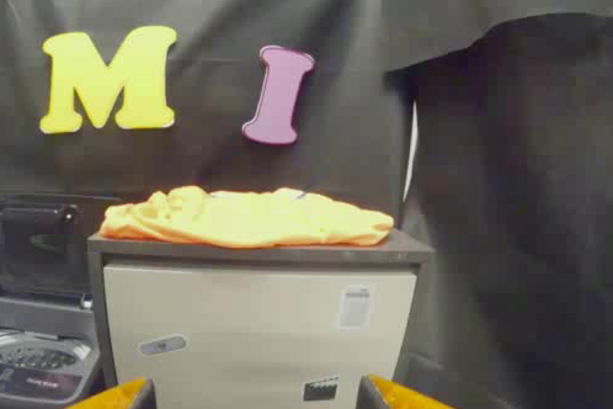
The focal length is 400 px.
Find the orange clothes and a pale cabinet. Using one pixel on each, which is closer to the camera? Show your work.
Orange clothes: pixel (245, 216), depth ~ 50.5 cm
Pale cabinet: pixel (259, 398), depth ~ 44.4 cm
Comparison: 44.4 < 50.5
Answer: pale cabinet
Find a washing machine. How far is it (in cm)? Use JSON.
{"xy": [5, 366], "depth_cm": 45.3}
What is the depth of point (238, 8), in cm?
89.8
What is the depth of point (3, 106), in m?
0.872
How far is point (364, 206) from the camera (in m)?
1.029
